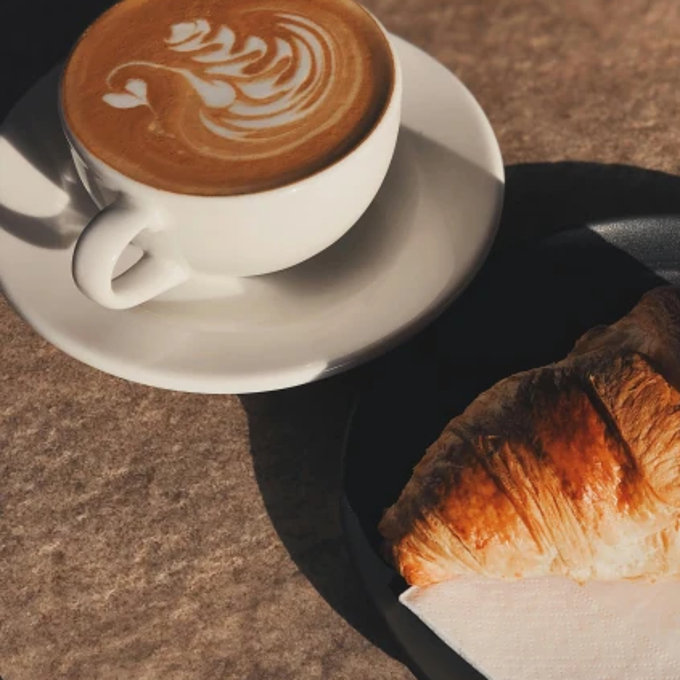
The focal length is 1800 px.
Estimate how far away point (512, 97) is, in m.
0.650
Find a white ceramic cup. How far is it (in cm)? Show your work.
Position in the image: (221, 217)
Opposite edges: (73, 259), (385, 176)
Span in the image = √((385 − 73)² + (259 − 176)²) = 323 px
Actual span ≈ 9.2 cm
Distance from the camera = focal length × actual span ÷ span in the image = 1800 × 9.2 ÷ 323 = 51.3 cm
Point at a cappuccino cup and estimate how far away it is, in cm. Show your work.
Position in the image: (224, 127)
Opposite edges: (73, 259), (375, 21)
Span in the image = √((375 − 73)² + (259 − 21)²) = 385 px
Actual span ≈ 11.2 cm
Distance from the camera = focal length × actual span ÷ span in the image = 1800 × 11.2 ÷ 385 = 52.4 cm
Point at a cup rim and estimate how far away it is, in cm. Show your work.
Position in the image: (233, 196)
Opposite edges: (63, 122), (401, 71)
Span in the image = √((401 − 63)² + (122 − 71)²) = 342 px
Actual span ≈ 10.1 cm
Distance from the camera = focal length × actual span ÷ span in the image = 1800 × 10.1 ÷ 342 = 53.2 cm
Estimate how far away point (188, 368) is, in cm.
50.8
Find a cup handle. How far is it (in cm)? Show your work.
Position in the image: (108, 253)
Opposite edges: (90, 221), (150, 298)
Span in the image = √((150 − 90)² + (298 − 221)²) = 98 px
Actual span ≈ 2.7 cm
Distance from the camera = focal length × actual span ÷ span in the image = 1800 × 2.7 ÷ 98 = 49.6 cm
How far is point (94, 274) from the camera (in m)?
0.500
